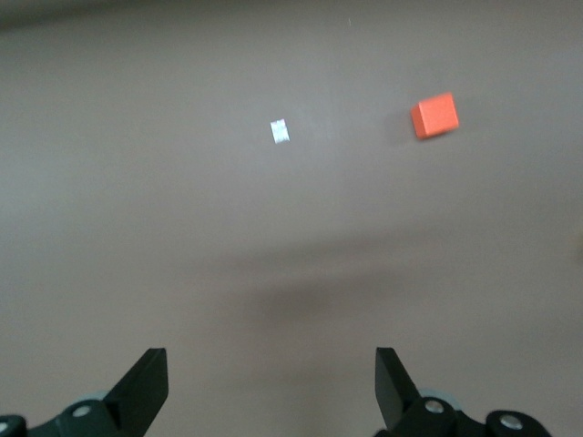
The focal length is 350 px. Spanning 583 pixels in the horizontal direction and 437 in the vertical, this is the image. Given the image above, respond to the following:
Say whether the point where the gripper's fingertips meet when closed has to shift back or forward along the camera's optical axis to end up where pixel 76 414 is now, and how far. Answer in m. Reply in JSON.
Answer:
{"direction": "back", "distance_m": 0.064}

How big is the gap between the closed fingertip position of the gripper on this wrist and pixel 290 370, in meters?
0.507

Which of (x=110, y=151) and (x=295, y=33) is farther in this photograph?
(x=110, y=151)

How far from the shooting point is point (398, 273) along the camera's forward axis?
596 mm

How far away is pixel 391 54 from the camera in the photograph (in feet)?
1.804

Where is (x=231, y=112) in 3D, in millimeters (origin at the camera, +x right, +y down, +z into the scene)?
(-102, -179, 574)

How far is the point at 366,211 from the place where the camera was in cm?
58.5

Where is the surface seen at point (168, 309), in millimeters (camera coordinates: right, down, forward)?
(-223, 156, 626)

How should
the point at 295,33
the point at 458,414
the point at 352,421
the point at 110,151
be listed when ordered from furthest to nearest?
1. the point at 352,421
2. the point at 110,151
3. the point at 295,33
4. the point at 458,414

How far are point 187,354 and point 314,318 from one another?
241mm

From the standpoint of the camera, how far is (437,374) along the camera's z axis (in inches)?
24.26

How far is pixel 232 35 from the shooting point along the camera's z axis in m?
0.558

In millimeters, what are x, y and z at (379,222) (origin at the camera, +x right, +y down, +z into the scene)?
(141, 0, 586)

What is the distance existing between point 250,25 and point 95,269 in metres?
0.491

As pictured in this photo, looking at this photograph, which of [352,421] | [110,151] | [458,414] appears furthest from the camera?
[352,421]

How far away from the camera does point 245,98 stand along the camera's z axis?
1.870 ft

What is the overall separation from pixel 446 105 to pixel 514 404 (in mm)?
530

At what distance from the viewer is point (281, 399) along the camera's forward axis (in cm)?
63.8

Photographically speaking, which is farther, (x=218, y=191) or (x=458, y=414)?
(x=218, y=191)

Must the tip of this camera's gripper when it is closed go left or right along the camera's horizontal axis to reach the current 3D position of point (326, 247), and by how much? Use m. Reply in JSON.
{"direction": "right", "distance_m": 0.065}

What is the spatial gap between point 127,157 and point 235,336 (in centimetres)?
36.1

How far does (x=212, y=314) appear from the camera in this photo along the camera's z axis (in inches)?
24.52

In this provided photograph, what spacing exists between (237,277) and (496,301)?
0.444 meters

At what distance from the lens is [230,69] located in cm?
56.5

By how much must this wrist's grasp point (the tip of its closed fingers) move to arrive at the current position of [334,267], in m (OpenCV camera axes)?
(0.079, 0.014, 0.436)

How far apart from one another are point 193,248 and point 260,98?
27.6cm
